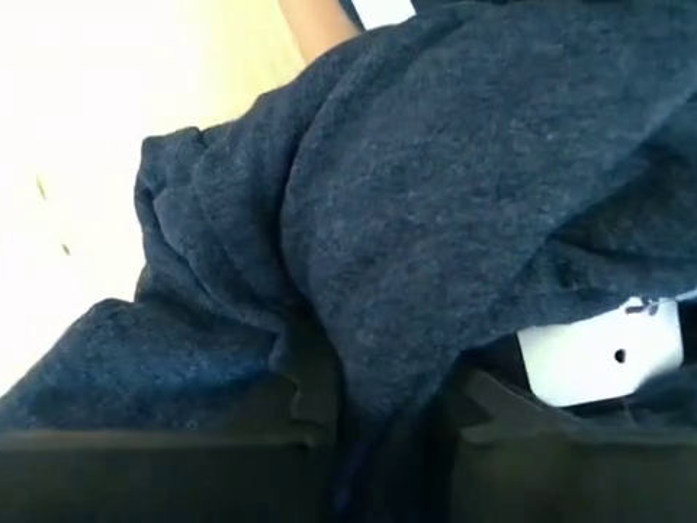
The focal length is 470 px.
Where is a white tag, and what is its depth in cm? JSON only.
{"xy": [594, 356], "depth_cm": 8.5}
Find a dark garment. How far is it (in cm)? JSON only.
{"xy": [504, 172], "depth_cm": 7.5}
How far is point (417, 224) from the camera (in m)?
0.079
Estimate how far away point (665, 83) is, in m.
0.071
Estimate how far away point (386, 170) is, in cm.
8.2
